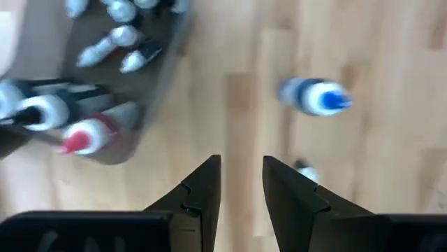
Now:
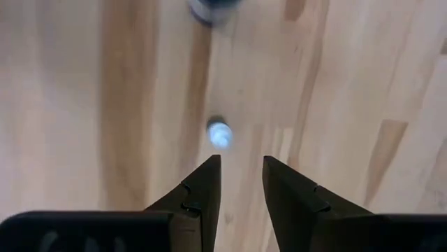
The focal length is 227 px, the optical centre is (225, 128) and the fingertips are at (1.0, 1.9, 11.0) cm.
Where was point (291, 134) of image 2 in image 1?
[354, 167]
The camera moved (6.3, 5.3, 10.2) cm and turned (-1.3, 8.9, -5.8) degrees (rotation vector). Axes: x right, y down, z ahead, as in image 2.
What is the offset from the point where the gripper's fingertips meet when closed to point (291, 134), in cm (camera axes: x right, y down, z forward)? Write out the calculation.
In image 1: (354, 167)
Lens distortion: small
Corrected for the turn = (354, 167) rotated by (1.3, -8.9, 5.8) degrees = (307, 169)
Parallax in y = 169 - 134 = 35 px
Pixels from centre = 169 - 128 = 41 px
Depth = (focal length * move down - pixels from centre * move ahead) / parallax = (227 * 5.3 - 41 * 10.2) / 35 = (1203.1 - 418.2) / 35 = 784.9 / 35 = 22.4 cm
Right of the camera = (x - centre x) * depth / focal length = (291 - 225) * 22.4 / 227 = 6.5 cm
Down from the camera = (y - centre y) * depth / focal length = (134 - 128) * 22.4 / 227 = 0.6 cm
Offset = (right, down, depth) - fingertips = (6.5, 0.6, 22.4) - (1.0, 1.9, 11.0) = (5.5, -1.3, 11.4) cm
Between the fingers? no
